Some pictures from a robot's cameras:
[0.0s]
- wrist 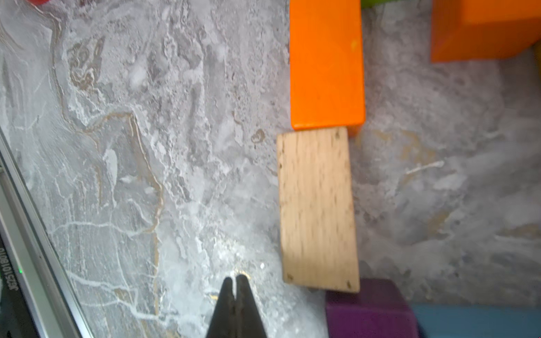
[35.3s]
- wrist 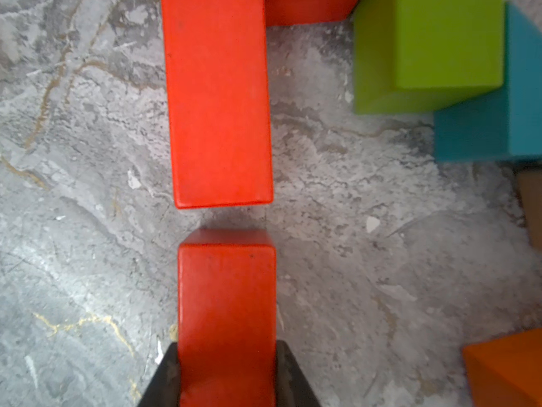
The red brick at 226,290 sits 7.8 centimeters from the camera.
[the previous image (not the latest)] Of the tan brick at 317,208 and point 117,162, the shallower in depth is the tan brick at 317,208.
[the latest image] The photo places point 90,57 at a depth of 9.9 centimeters.
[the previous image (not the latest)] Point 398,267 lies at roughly 11.5 centimeters from the camera.
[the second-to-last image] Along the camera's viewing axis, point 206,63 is 14.6 centimeters out.
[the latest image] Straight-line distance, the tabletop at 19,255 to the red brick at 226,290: 9.3 centimeters.
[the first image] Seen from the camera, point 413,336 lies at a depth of 8.7 centimeters.
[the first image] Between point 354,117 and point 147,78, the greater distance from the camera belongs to point 147,78.
